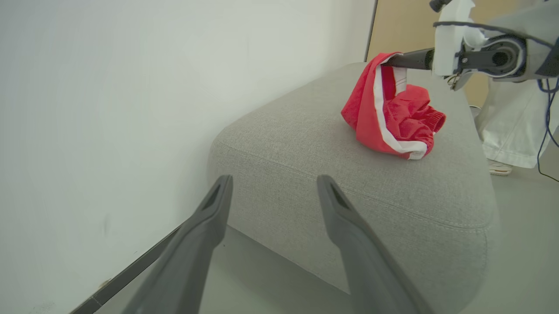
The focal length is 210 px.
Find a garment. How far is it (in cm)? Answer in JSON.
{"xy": [395, 121], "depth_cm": 32.8}
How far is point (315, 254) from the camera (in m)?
0.371
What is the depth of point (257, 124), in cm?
46.5
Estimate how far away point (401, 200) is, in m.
0.291
